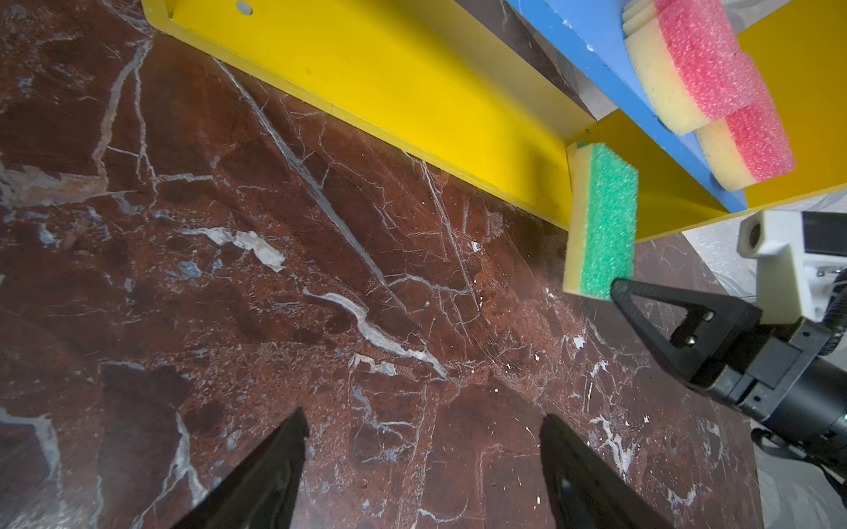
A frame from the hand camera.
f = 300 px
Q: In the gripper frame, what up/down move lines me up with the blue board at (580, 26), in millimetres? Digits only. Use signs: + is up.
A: 125
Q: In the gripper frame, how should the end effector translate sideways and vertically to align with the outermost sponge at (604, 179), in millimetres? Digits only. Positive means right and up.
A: [160, 35]
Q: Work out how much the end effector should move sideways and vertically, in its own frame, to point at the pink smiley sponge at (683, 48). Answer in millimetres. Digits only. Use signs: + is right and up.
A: [164, 117]
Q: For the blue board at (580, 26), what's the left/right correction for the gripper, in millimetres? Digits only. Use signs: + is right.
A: 93
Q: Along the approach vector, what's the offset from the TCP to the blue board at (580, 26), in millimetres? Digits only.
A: 144
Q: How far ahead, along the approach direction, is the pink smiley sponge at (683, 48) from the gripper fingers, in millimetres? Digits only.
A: 154
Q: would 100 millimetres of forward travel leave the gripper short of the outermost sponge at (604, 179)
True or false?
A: True.
